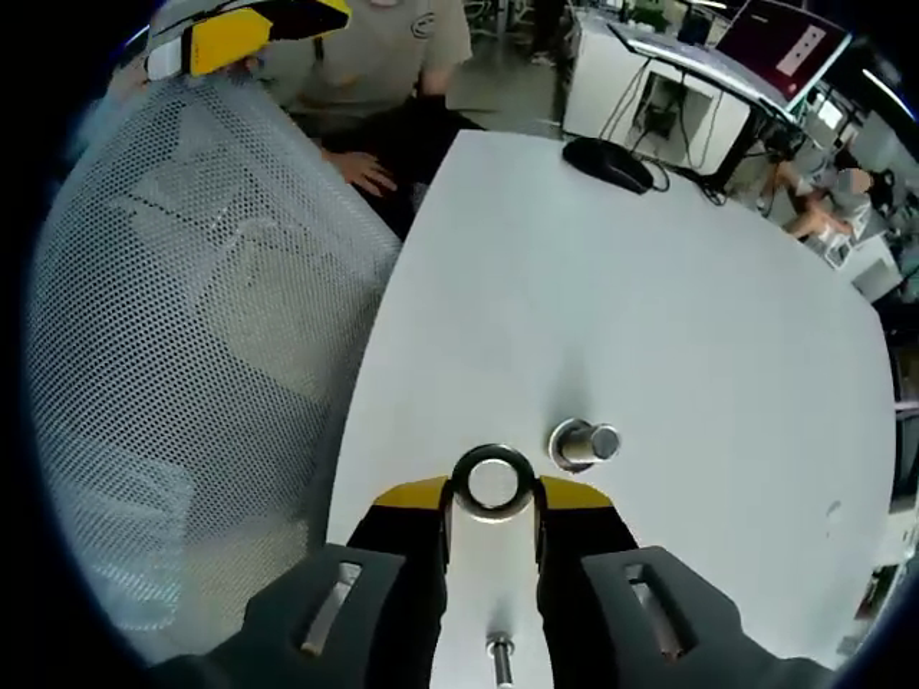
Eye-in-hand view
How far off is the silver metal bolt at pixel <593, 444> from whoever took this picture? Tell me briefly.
It's about 5.2 in away.
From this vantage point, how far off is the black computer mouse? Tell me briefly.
Depth: 10.7 in.
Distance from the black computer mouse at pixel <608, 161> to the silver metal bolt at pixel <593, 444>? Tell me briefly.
roughly 11.8 in
